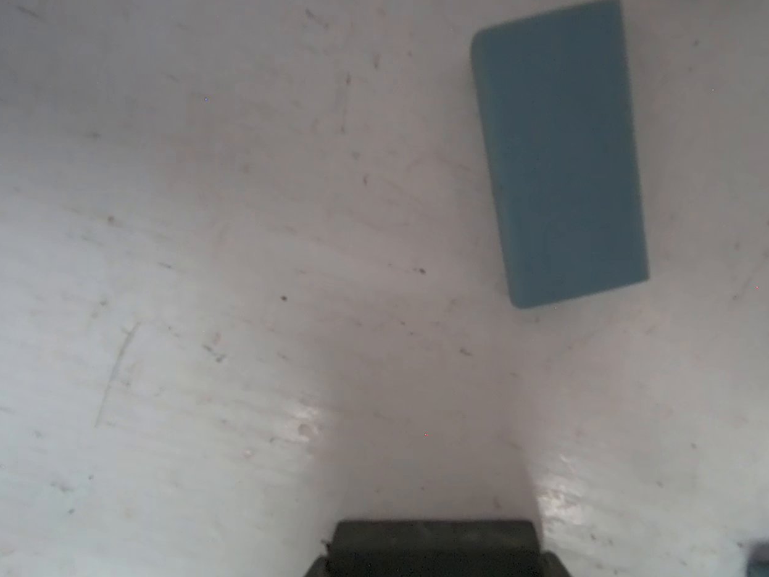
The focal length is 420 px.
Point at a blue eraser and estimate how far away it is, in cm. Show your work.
Position in the image: (550, 61)
Edge pixels: (489, 165), (633, 142)
Span in pixels = sqrt((633 - 489)^2 + (165 - 142)^2) = 146 px
Physical span ≈ 2.5 cm
Distance from the camera = focal length * physical span / span in pixels = 420 * 2.5 / 146 = 7.2 cm
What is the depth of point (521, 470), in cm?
9.4
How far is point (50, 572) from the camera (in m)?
0.10
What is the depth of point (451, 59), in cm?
7.7
